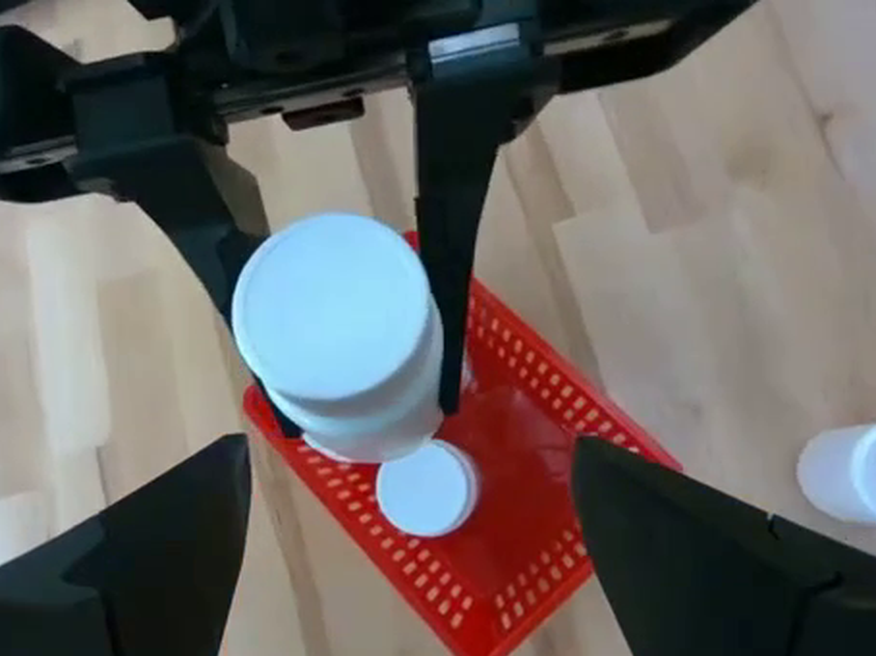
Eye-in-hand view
**How far ahead along the tool axis is the basket at x=545, y=521 from the TCP, in mm?**
Approximately 151 millimeters.

**To get the tool pointing straight at the bottle at x=336, y=332, which way do I go and by how much, in mm?**
It needs 14 millimeters to the left and 22 millimeters up.

**does the gripper need to shift left to line up with the basket at x=545, y=521**
No

